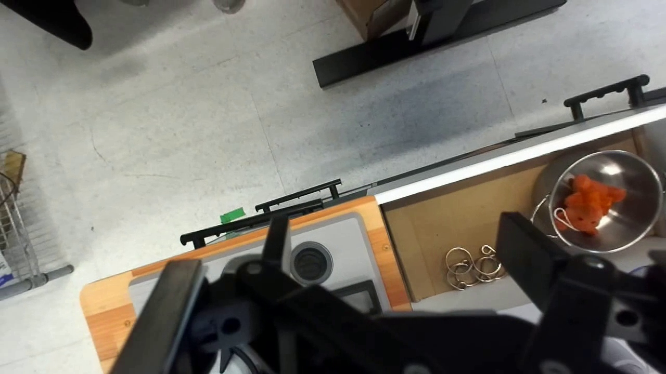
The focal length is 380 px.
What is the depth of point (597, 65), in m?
0.914
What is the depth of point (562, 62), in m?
0.924
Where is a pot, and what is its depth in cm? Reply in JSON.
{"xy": [640, 210], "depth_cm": 43.1}
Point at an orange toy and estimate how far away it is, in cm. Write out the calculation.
Pixel: (589, 204)
Opposite edges: (579, 230), (601, 183)
Size in the image = √((601 - 579)² + (230 - 183)²) = 52 px
Actual size ≈ 6.0 cm
Distance from the camera = focal length · actual size / size in the image = 380 · 6.0 / 52 = 43.8 cm
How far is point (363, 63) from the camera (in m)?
0.944
